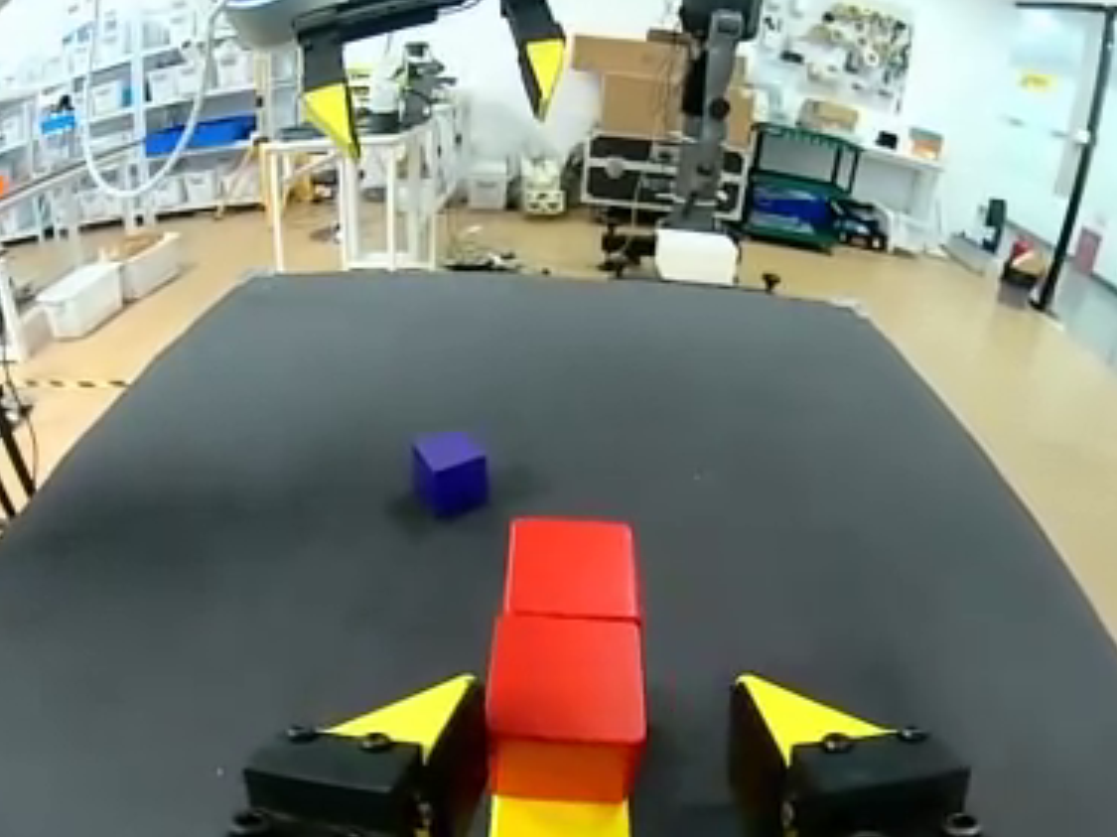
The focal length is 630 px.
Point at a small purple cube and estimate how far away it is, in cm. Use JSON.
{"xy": [448, 463], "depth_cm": 31.2}
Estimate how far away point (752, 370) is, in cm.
49.5
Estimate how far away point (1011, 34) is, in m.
3.246
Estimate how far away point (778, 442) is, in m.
0.414
